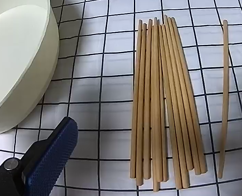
Prompt: Not the pixel distance, the real one: how far is the spot at (80,36) from the chopsticks at (161,103), in millimetres?
Response: 176 mm

Prompt: I want to know how far the chopsticks at (161,103) is from the camera. (in millimetres)
Response: 268 mm

Prompt: Depth of the spot at (64,45) from the viewer, in millimetres?
Response: 340 mm

Prompt: Need the farther of the spot at (151,100) and the spot at (80,36) from the camera.
Response: the spot at (80,36)

Prompt: For the spot at (7,35) and the spot at (160,38), which is farther from the camera?
Response: the spot at (7,35)

Prompt: Find the depth of the spot at (200,76). (in millimetres)
Response: 271 mm

Prompt: Please give distance of the spot at (7,35) from the spot at (160,38). (in millimetres)
Response: 288 mm

